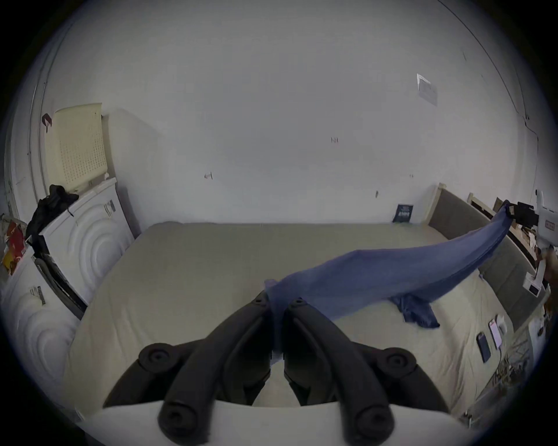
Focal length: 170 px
Work out how far the spot at pixel <204, 196> is from the camera's viewpoint.

33.0in

The spot at pixel <329, 132> vs the spot at pixel <144, 203>: is the first one nearer the camera? Reply YES or NO.

YES

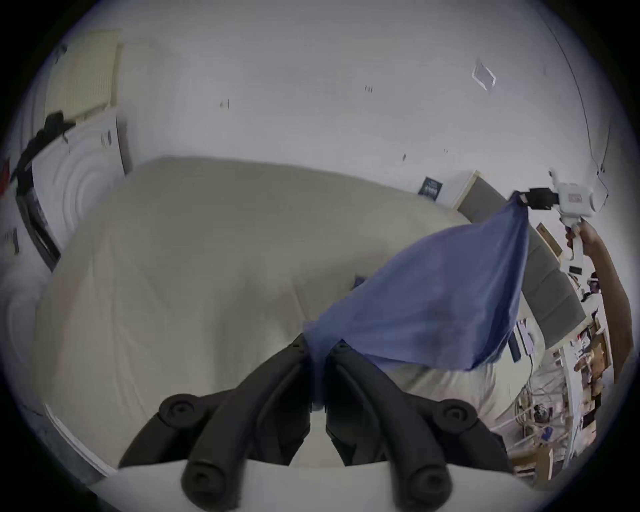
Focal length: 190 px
Work out how far the spot at pixel <190, 314> is from the camera's viewpoint.

11.4in

The spot at pixel <351, 153> vs the spot at pixel <212, 277>: is the first one nearer the camera? Reply YES or NO.

NO

